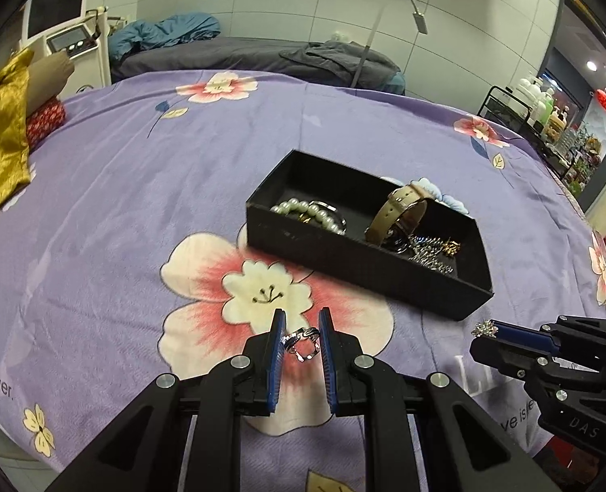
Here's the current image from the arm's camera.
Input: What depth would a depth sensor at the camera report for the spot at column 173, row 138? I need it in cm. Reply in plain English.
Output: Close to 27.3cm.
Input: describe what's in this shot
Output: A gripper holds a silver ring over a purple floral cloth, in front of an open black box of jewelry and a watch, while a second gripper at the right holds a small sparkly piece.
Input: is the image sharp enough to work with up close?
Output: Yes, the foreground is reasonably sharp
Input: Could you estimate how far the brooch located at column 482, row 328 is from the camera? I need it in cm. Reply in plain English.
Output: Maybe 12.1cm.
Input: Work out how far the black jewelry box located at column 344, row 257 is from the camera's viewpoint. I need it in cm. Reply in plain English.
Output: The camera is 16.6cm from the black jewelry box located at column 344, row 257.
Input: Is the spot at column 101, row 241 set back farther from the camera than the dark bed located at column 263, row 55? Yes or no?
Output: no
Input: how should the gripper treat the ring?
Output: Grip the band lightly, don't squeeze hard
